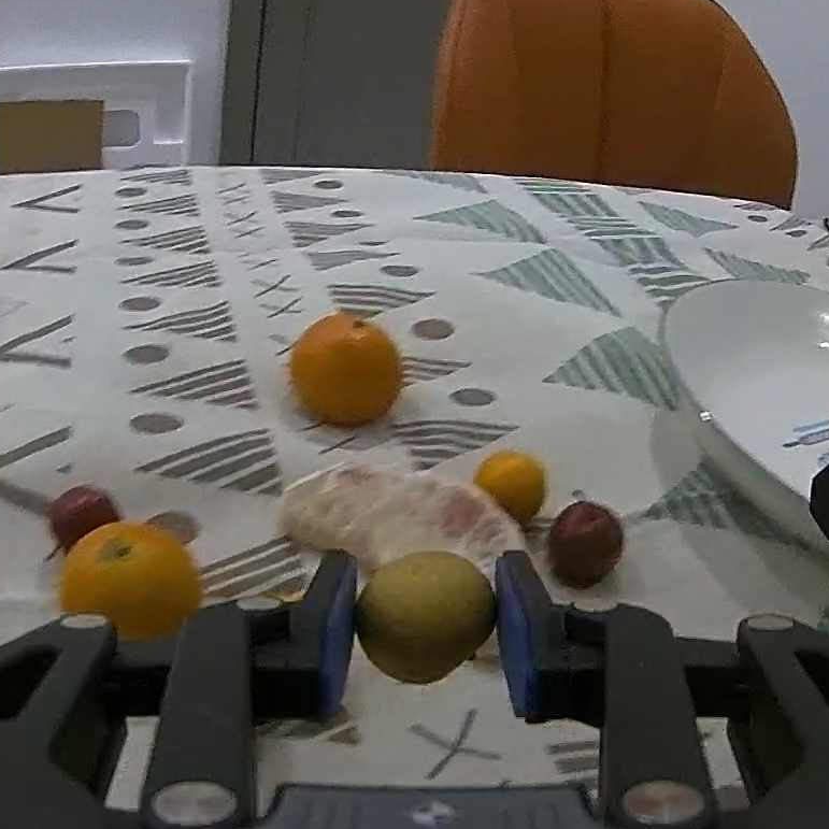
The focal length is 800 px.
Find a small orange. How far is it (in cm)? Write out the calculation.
Position in the image: (345, 368)
Edges: (305, 330), (386, 412)
Apparent span = √((386 - 305)² + (412 - 330)²) = 115 px
True span ≈ 4.3 cm
Depth = focal length × true span / apparent span = 800 × 4.3 / 115 = 29.9 cm
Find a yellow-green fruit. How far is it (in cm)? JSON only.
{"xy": [424, 615], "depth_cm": 12.9}
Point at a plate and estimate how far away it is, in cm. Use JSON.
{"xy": [775, 368], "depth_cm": 36.7}
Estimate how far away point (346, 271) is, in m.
0.385
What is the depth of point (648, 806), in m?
0.059
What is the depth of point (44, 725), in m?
0.066
